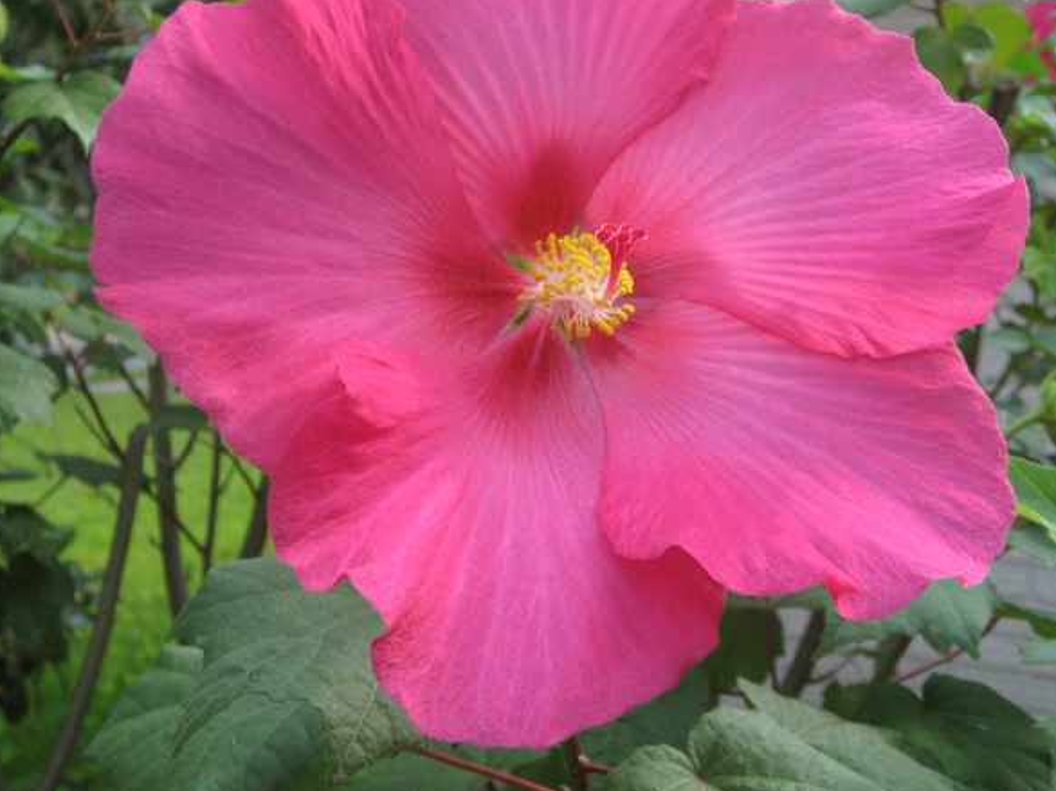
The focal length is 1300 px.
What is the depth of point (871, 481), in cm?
17.1
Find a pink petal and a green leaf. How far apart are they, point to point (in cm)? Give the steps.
Pink petal: pixel (287, 200), depth ~ 16.6 cm
Green leaf: pixel (292, 658), depth ~ 19.2 cm
Offset across the image ~ 6.6 cm
Depth offset = 19.2 - 16.6 = 2.6 cm
Distance = sqrt(offset across the image**2 + depth offset**2) = sqrt(6.6**2 + 2.6**2) = 7.1 cm
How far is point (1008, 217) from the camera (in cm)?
17.6
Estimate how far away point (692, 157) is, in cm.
19.3
